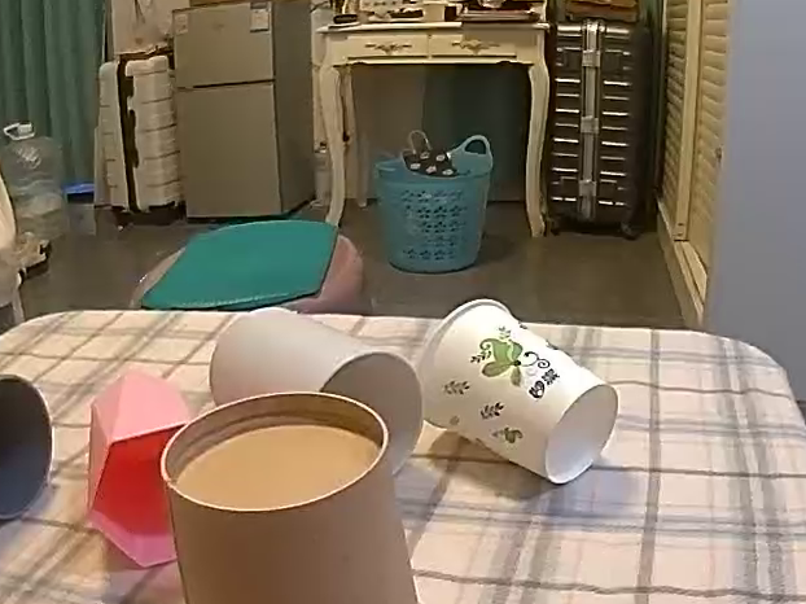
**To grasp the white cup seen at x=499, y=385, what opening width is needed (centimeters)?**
about 5.7 centimeters

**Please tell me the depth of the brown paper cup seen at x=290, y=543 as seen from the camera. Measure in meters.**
about 0.219 meters

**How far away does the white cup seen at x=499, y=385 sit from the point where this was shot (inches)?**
about 14.6 inches

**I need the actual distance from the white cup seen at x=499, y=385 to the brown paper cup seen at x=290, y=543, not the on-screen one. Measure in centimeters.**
about 17.0 centimeters

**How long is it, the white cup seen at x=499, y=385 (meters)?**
about 0.099 meters

